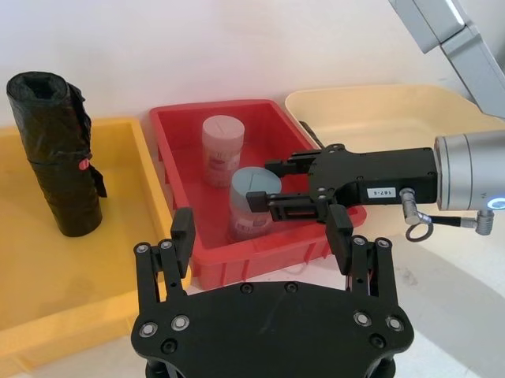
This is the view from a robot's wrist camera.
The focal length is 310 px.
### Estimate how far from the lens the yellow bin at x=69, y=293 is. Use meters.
roughly 0.28 m

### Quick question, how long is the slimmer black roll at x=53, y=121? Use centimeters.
roughly 16 cm

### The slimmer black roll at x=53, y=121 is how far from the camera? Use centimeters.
roughly 24 cm

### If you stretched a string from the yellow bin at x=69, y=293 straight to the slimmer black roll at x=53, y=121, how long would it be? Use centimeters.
roughly 16 cm

